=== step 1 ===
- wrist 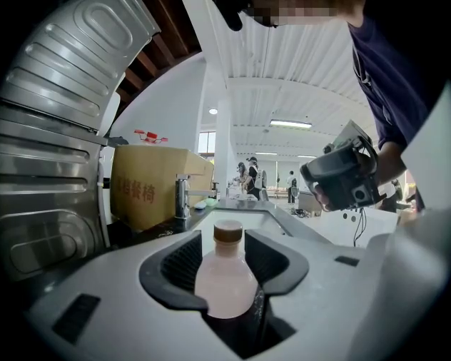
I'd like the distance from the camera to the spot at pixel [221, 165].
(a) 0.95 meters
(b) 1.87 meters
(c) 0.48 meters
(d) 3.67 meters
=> (b) 1.87 meters
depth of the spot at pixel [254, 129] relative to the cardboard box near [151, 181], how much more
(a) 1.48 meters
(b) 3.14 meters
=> (b) 3.14 meters
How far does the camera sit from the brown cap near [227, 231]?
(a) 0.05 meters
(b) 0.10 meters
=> (b) 0.10 meters
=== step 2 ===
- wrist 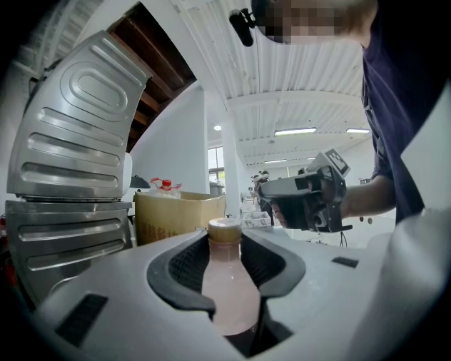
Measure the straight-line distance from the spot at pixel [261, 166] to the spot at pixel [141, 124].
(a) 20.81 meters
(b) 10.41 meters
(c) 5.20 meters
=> (c) 5.20 meters
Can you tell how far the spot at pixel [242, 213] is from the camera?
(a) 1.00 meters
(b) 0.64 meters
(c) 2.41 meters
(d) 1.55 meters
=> (d) 1.55 meters
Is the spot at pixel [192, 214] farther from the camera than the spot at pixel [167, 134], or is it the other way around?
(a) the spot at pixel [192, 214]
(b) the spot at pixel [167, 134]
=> (b) the spot at pixel [167, 134]
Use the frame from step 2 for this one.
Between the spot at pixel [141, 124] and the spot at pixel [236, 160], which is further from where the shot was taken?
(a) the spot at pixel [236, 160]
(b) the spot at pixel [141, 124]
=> (a) the spot at pixel [236, 160]
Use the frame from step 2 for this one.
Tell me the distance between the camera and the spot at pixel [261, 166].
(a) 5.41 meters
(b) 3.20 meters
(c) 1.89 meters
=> (a) 5.41 meters
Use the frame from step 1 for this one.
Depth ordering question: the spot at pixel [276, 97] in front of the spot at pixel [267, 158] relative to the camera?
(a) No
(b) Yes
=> (b) Yes
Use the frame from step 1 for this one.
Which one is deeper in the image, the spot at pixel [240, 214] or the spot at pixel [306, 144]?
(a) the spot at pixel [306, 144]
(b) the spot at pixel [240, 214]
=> (a) the spot at pixel [306, 144]
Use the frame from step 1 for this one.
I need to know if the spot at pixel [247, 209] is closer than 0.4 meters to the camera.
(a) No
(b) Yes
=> (a) No
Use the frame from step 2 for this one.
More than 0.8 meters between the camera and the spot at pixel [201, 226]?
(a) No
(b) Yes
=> (a) No
